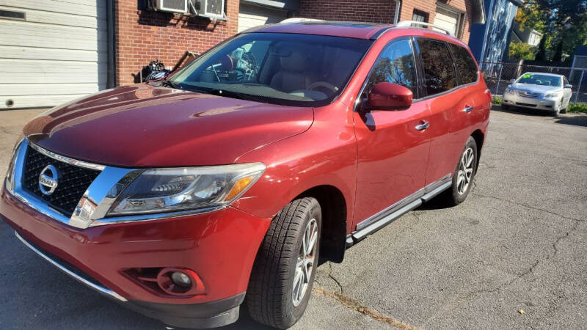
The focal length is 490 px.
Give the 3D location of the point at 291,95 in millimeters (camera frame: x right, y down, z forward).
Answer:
(-12, -467, 3316)

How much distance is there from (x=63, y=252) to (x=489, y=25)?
99.3 ft

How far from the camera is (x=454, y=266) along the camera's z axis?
13.1ft

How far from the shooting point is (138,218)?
225cm

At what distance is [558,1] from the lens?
126ft

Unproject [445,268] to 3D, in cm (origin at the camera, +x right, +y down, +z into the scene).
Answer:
(122, 83, 396)

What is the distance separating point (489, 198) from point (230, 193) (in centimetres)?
456

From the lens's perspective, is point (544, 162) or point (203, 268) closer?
point (203, 268)

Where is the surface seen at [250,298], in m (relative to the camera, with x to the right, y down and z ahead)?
(-0.23, 0.71, 2.62)

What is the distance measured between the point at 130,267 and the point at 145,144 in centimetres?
59

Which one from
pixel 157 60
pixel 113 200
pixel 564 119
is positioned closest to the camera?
pixel 113 200

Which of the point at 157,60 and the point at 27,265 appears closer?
the point at 27,265

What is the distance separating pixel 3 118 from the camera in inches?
303

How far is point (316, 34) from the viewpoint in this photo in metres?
3.84

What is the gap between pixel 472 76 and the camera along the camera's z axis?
17.8ft

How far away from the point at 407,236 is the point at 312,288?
1.45 meters

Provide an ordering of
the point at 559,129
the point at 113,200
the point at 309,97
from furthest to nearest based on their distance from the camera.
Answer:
the point at 559,129 → the point at 309,97 → the point at 113,200

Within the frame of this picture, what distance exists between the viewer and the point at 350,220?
327 cm

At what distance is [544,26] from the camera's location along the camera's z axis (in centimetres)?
4050

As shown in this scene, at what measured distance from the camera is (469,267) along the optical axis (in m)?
4.00

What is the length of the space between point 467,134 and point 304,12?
1098cm

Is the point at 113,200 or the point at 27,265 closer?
the point at 113,200

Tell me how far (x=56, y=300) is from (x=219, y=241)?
1433mm
